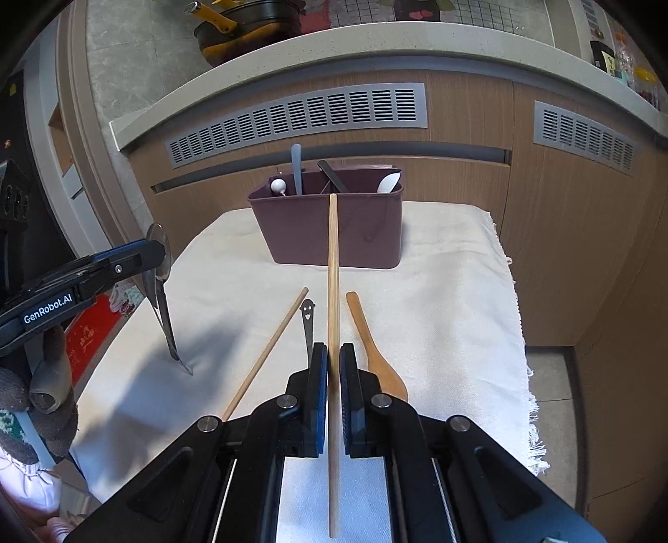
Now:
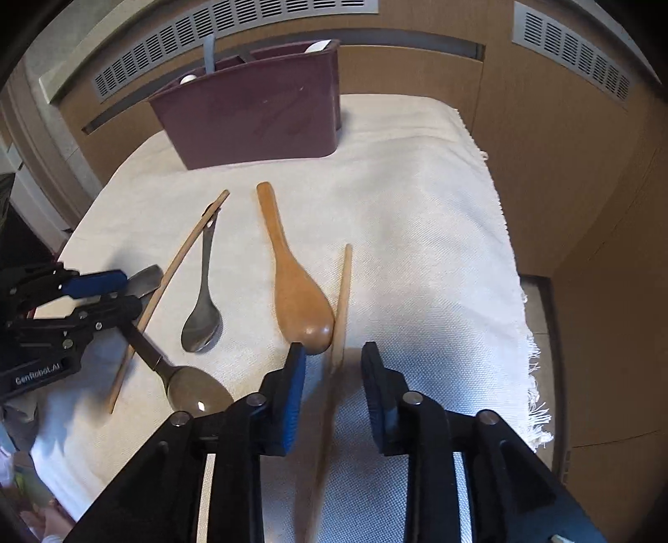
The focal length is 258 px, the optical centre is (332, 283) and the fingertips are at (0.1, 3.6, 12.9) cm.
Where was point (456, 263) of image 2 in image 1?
[484, 354]
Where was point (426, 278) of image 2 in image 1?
[464, 365]
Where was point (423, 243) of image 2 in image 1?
[463, 342]
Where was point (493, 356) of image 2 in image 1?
[504, 413]
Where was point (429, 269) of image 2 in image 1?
[467, 359]
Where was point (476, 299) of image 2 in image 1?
[495, 376]
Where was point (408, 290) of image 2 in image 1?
[452, 372]
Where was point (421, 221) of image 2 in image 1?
[463, 327]
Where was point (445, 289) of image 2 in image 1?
[475, 371]
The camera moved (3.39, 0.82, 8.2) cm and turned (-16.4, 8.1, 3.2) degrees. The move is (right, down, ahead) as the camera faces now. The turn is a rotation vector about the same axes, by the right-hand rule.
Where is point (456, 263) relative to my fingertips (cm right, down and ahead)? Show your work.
Same point in image 1: (484, 354)
Lens distortion: too large to triangulate
Depth ~ 13.7 cm
Right of the camera ~ 7.2 cm
Down from the camera ~ -1.2 cm
Offset = (right, down, depth) - fingertips = (7.2, -1.2, 13.7) - (0.1, 3.6, 12.9) = (7.1, -4.8, 0.8) cm
Between the fingers? no
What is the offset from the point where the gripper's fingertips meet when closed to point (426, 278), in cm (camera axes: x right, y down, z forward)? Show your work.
Same point in image 1: (464, 365)
Lens distortion: too large to triangulate
Depth ~ 13.4 cm
Right of the camera ~ 5.1 cm
Down from the camera ~ -0.3 cm
Offset = (right, down, depth) - fingertips = (5.1, -0.3, 13.4) - (0.1, 3.6, 12.9) = (5.0, -3.9, 0.5) cm
Between the fingers? no
